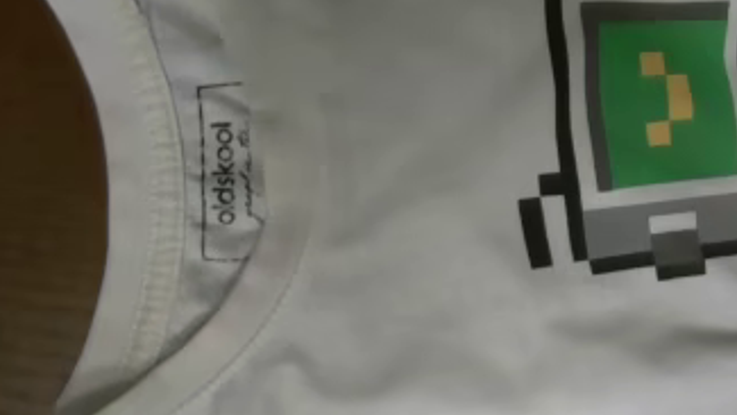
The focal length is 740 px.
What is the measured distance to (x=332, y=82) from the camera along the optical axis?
254 mm

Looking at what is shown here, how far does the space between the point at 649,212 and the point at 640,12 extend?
0.239 ft

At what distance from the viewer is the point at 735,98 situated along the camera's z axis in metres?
0.27

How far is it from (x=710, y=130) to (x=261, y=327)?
0.18 m

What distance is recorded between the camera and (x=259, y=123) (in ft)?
0.83

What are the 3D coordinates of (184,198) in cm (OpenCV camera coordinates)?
(-5.7, -0.2, 25.0)

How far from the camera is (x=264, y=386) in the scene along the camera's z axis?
0.25 metres

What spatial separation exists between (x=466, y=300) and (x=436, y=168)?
1.86 inches

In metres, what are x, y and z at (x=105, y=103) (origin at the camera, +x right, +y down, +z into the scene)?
(-0.078, -0.031, 0.248)

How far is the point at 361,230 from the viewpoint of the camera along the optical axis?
0.26 m

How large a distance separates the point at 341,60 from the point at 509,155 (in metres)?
0.07

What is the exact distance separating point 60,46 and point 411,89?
10.6 cm

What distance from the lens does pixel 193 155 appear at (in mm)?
251

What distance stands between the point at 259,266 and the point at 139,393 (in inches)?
2.19

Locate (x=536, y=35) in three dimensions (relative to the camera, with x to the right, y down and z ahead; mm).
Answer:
(59, -61, 260)

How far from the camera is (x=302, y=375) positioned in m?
0.25

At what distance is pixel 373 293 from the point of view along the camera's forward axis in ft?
0.84

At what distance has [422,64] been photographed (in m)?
0.26
